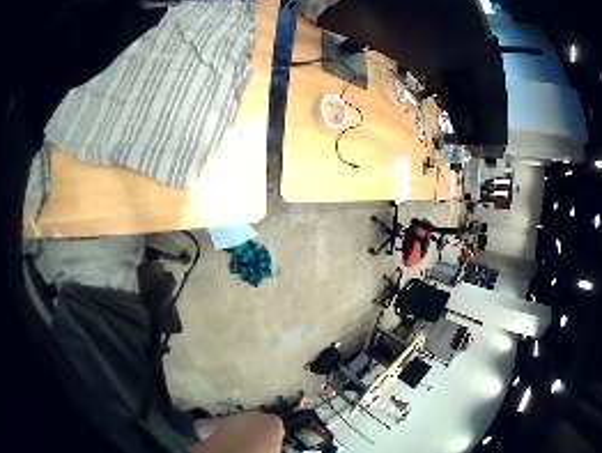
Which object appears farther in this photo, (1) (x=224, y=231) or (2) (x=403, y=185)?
(1) (x=224, y=231)

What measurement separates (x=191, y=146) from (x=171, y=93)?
120 mm

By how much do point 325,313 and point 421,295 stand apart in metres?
1.26

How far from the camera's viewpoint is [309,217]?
1.46 metres

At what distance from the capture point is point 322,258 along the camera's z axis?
63.24 inches

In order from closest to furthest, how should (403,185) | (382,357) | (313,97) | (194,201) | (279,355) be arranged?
1. (194,201)
2. (313,97)
3. (403,185)
4. (279,355)
5. (382,357)

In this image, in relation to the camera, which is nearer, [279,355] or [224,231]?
[224,231]

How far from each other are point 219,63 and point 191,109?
12.1 centimetres

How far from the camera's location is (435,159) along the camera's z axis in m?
0.96

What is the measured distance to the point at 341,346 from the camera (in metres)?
2.04

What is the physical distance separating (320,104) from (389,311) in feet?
10.43

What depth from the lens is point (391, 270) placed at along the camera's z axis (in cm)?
234.6

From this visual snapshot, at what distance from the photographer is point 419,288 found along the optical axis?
6.477 feet

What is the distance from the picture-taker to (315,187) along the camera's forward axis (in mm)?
522

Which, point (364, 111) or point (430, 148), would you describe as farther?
point (430, 148)

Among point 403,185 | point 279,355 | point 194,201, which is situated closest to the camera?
point 194,201

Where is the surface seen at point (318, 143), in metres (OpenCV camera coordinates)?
(0.052, -0.248, 0.495)

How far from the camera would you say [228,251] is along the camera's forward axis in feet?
3.83

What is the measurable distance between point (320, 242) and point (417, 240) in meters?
0.96

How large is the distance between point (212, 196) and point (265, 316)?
1.33 meters

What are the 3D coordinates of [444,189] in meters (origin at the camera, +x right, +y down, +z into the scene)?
(1.271, -0.296, 1.265)

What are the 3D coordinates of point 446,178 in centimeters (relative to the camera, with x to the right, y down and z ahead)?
(132.4, -40.7, 126.8)

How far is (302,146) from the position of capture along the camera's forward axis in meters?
0.47
